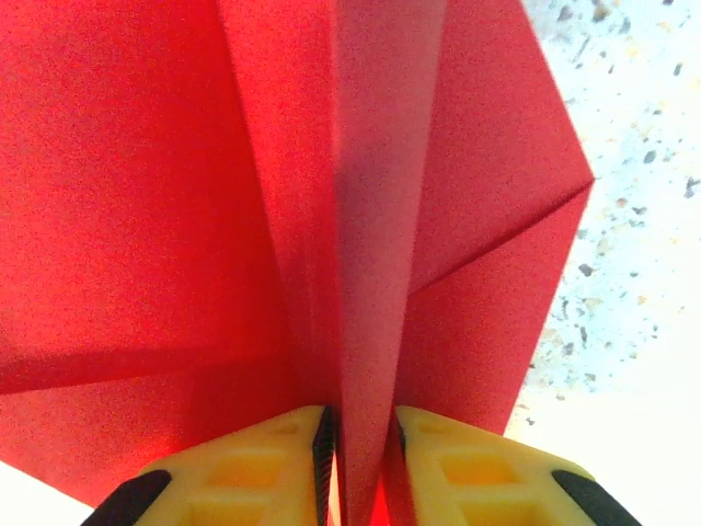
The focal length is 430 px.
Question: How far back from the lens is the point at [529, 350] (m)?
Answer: I'd estimate 0.086 m.

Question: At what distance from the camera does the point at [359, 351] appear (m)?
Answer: The point at [359, 351] sits about 0.073 m away.

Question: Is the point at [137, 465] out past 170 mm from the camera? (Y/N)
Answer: N

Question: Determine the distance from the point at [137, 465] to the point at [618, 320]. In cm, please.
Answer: Roughly 10.7 cm.

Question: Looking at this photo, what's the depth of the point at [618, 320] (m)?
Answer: That's 0.085 m.

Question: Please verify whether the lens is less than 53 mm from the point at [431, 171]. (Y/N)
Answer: N

